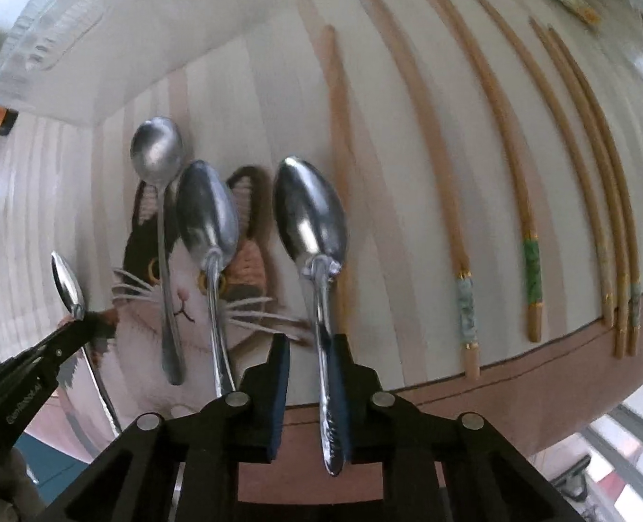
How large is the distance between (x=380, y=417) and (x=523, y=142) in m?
0.15

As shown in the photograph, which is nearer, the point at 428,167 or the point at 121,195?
the point at 428,167

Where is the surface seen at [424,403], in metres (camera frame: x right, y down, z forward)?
(0.055, 0.075, 0.136)

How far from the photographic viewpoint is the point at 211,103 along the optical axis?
15.5 centimetres

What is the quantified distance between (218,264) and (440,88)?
152mm

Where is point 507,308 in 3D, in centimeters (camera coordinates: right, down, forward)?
(9.7, 2.4, 12.8)

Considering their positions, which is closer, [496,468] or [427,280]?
[496,468]

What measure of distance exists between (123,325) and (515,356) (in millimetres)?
248

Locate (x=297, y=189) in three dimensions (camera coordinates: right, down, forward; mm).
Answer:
(-10, -31, 122)

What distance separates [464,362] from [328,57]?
0.611 ft

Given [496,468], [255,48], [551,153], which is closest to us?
[496,468]

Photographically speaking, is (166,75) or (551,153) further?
(166,75)

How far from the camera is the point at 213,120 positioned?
155 millimetres

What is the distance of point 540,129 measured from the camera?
0.12m

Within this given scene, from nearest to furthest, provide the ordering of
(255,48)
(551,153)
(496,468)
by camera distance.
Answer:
1. (496,468)
2. (551,153)
3. (255,48)

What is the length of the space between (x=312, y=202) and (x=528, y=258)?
0.12 meters

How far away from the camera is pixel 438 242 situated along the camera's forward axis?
0.441 ft

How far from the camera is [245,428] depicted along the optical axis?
66mm

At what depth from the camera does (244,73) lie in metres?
0.15

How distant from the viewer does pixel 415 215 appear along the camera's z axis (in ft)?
0.45

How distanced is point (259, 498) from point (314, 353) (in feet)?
0.42

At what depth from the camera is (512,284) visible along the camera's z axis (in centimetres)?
12.7

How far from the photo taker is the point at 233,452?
0.194 ft
